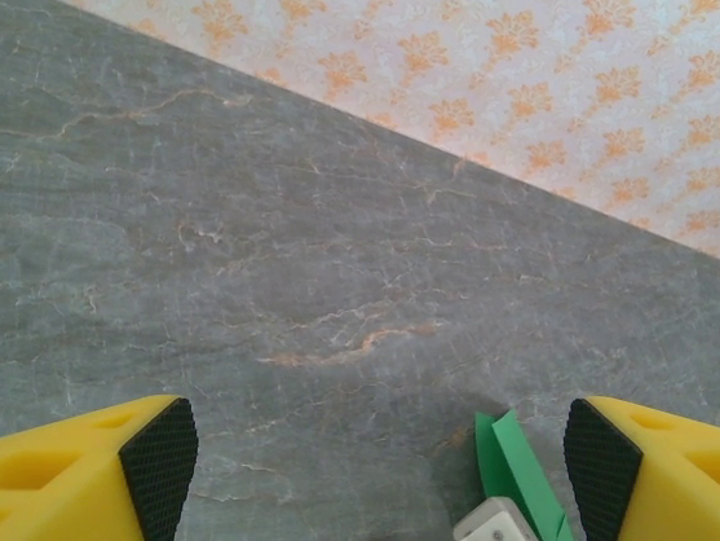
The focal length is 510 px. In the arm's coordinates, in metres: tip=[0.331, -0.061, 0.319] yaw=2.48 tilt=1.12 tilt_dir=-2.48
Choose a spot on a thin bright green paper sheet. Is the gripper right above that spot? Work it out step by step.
Thin bright green paper sheet: at (511, 469)
Going straight down, the gripper lands at: (172, 537)
Gap right in the picture ≈ 0.256 m
Gap up in the picture ≈ 0.055 m
Picture right, in the arm's axes = (cos(yaw), sin(yaw)) = (cos(2.48), sin(2.48)) = (-0.789, 0.614)
Picture up, in the arm's axes = (-sin(yaw), cos(yaw)) = (-0.614, -0.789)
Move = gap right · picture right + gap up · picture up = 0.256 · (-0.789, 0.614) + 0.055 · (-0.614, -0.789) = (-0.236, 0.114) m
Goal = tip + move = (0.331, -0.061) + (-0.236, 0.114) = (0.095, 0.053) m
Distance to move = √((-0.236)² + 0.114²) = 0.262 m
Lined up (within 0.02 m)? 0.262 ≥ 0.02, so no
